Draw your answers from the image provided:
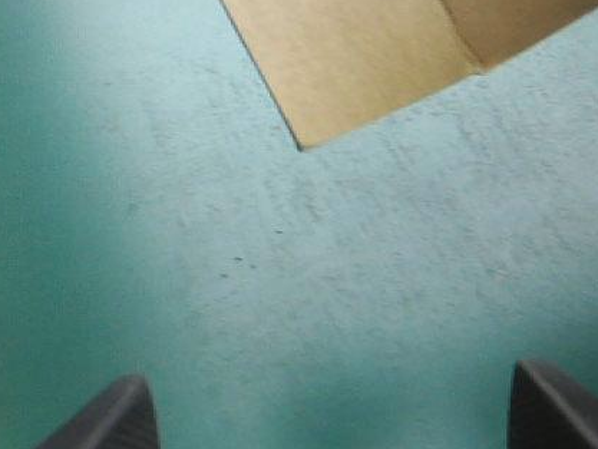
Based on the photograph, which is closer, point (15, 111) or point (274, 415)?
point (274, 415)

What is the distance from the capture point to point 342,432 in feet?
1.071

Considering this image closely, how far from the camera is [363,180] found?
438mm

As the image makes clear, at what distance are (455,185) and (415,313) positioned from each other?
100mm

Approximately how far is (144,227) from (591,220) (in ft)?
0.853

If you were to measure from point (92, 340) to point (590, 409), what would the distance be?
314mm

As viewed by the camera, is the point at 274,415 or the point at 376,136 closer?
the point at 274,415

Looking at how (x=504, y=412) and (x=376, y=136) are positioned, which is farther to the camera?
(x=376, y=136)

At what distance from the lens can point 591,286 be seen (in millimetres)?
372

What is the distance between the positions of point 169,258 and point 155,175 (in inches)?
2.82

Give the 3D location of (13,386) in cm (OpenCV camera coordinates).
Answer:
(-14.0, 8.0, 35.6)

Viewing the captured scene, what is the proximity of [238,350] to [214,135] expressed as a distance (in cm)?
17.2

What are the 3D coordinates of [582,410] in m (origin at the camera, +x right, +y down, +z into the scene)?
(0.038, 0.025, 0.095)

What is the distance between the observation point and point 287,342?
362 mm

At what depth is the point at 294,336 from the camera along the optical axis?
0.363 metres

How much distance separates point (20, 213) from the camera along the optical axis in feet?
1.438

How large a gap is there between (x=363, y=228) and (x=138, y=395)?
1.017ft

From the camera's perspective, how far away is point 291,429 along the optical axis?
1.079 feet

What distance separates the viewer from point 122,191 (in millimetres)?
446

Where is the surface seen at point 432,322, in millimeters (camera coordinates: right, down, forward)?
(69, 50, 363)

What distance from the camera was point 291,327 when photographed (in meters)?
0.367
